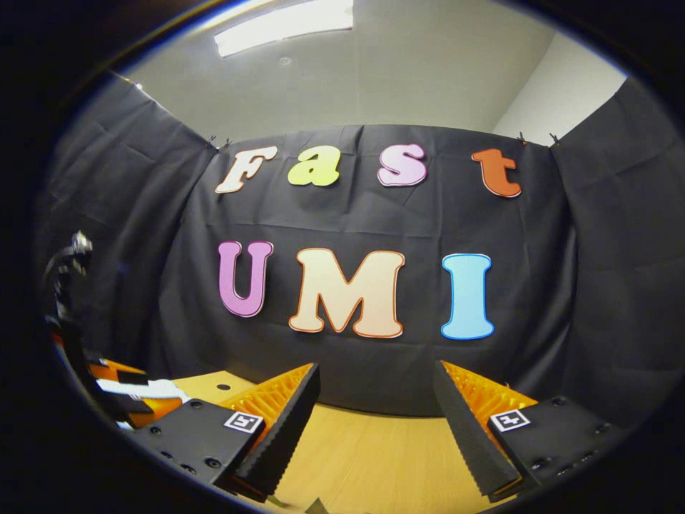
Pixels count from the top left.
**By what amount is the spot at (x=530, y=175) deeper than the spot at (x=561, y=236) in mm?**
92

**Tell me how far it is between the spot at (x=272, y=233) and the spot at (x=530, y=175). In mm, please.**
1092

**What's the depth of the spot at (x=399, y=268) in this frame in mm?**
706

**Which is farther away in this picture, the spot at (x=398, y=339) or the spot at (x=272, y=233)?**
spot at (x=272, y=233)

